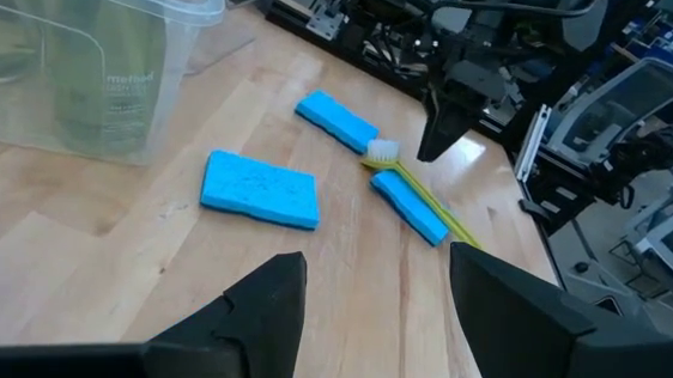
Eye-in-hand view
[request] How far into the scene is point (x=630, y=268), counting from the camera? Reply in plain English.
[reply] Point (x=630, y=268) appears at a camera distance of 2659 mm.
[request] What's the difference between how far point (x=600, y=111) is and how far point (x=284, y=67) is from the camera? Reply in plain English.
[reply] Along the optical axis, point (x=600, y=111) is offset behind point (x=284, y=67) by 1936 mm.
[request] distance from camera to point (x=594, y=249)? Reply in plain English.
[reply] The camera sees point (x=594, y=249) at a depth of 2651 mm.
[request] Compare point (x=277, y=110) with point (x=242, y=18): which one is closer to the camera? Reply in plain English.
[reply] In the comparison between point (x=277, y=110) and point (x=242, y=18), the closer to the camera is point (x=277, y=110).
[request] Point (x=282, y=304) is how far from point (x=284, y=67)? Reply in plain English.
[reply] Measured in 3D, the distance from point (x=284, y=67) to point (x=282, y=304) is 547 mm.
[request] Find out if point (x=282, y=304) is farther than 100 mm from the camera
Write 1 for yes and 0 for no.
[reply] 0
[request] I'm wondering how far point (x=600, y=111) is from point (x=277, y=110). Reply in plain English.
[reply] Straight-line distance, point (x=277, y=110) to point (x=600, y=111): 2751 mm.
